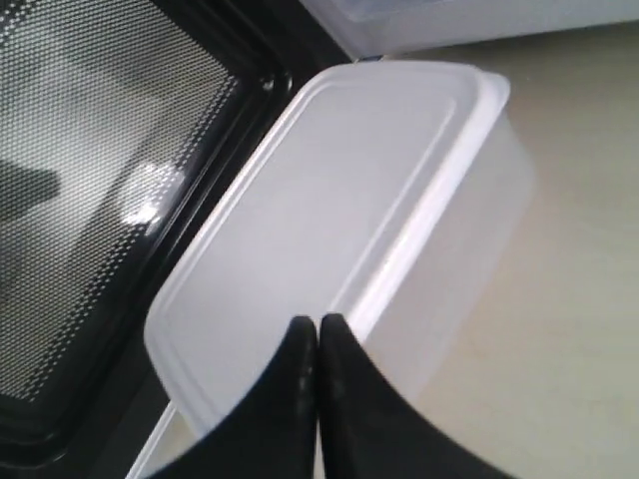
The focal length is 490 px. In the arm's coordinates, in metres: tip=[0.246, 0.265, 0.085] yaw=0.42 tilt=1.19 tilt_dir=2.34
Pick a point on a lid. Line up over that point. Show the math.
Lid: pixel (326, 217)
Spot straight below the gripper: (491, 449)
Gap right in the picture ~ -0.026 m
Gap up in the picture ~ 0.083 m
Picture right, in the arm's axes = (cos(yaw), sin(yaw)) = (cos(0.42), sin(0.42)) = (0.913, 0.408)
Picture up, in the arm's axes = (-sin(yaw), cos(yaw)) = (-0.408, 0.913)
Move = gap right * picture right + gap up * picture up = -0.026 * (0.913, 0.408) + 0.083 * (-0.408, 0.913) = (-0.058, 0.065) m
New position = tip + move = (0.246, 0.265) + (-0.058, 0.065) = (0.188, 0.330) m
Distance to move = sqrt((-0.058)**2 + 0.065**2) = 0.087 m
Lined up to begin with (within 0.02 m)? 0.087 >= 0.02, so no
